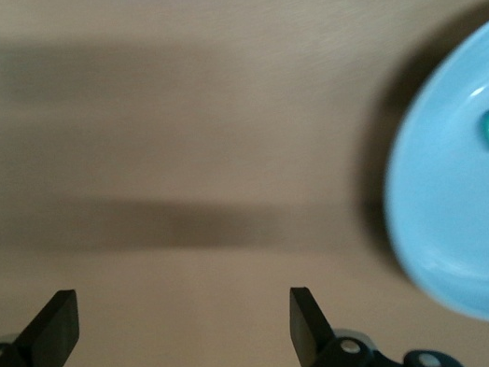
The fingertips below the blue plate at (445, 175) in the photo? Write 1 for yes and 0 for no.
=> 1
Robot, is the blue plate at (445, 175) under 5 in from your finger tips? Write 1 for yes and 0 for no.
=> 0
